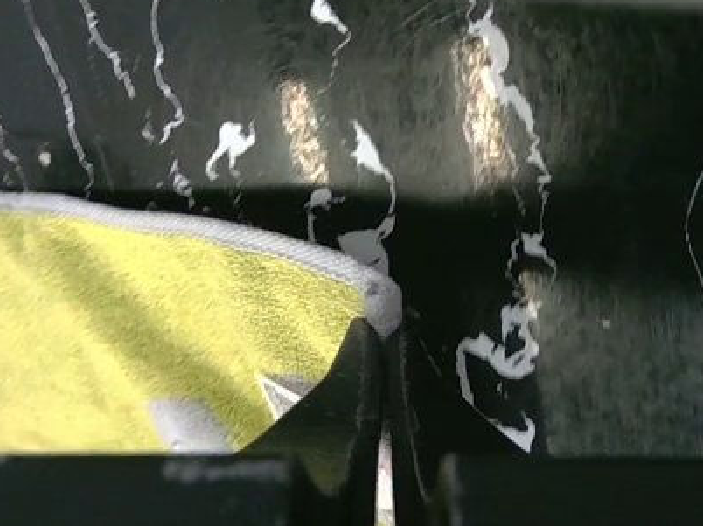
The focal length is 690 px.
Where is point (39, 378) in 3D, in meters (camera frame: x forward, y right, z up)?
(0.290, -0.128, -0.047)

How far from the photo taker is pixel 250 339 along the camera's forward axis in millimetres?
201

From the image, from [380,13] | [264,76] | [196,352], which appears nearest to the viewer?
[380,13]

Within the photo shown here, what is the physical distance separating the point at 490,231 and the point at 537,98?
33 mm

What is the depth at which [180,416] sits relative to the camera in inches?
9.47

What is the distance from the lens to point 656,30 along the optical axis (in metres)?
0.12

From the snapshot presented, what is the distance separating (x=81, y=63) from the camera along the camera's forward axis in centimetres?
20.3

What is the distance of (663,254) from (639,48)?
0.04 m

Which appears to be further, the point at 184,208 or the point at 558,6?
the point at 184,208

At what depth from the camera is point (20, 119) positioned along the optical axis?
229 millimetres

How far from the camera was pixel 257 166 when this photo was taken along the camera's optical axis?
18.5cm

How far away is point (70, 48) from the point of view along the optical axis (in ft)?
0.66

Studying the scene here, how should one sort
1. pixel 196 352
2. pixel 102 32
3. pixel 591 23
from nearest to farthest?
pixel 591 23
pixel 102 32
pixel 196 352

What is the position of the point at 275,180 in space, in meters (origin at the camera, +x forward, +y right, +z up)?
(0.184, -0.020, 0.022)

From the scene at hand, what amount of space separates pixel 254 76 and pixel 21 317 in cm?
16.0

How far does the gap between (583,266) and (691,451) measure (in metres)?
0.05

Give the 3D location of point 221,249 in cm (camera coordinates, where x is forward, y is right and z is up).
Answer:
(19.2, -3.6, 0.4)

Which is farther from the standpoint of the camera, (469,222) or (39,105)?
(39,105)

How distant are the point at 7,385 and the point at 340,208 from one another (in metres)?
0.21

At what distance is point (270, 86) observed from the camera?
17.2cm

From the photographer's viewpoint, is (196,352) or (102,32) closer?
(102,32)

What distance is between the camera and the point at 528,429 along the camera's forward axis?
0.17m

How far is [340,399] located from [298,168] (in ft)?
0.30
